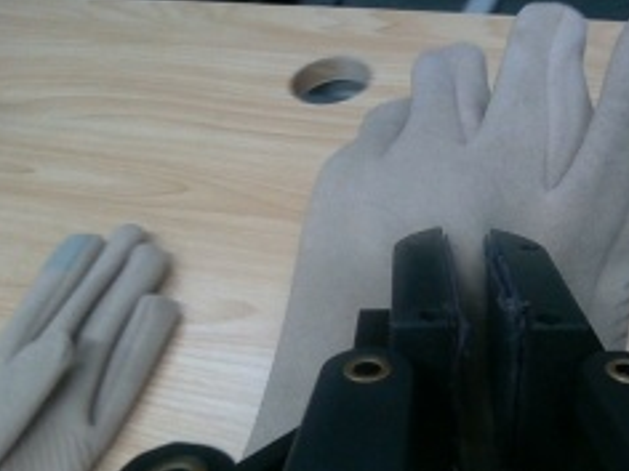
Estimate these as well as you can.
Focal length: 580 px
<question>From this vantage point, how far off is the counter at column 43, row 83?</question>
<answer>It's 0.412 metres away.</answer>
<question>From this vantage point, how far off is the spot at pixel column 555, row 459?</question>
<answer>It's 0.074 metres away.</answer>
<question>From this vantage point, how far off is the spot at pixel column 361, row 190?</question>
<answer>It's 0.138 metres away.</answer>
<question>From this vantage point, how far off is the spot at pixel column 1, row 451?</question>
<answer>It's 0.204 metres away.</answer>
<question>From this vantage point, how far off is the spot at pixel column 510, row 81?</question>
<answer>It's 0.159 metres away.</answer>
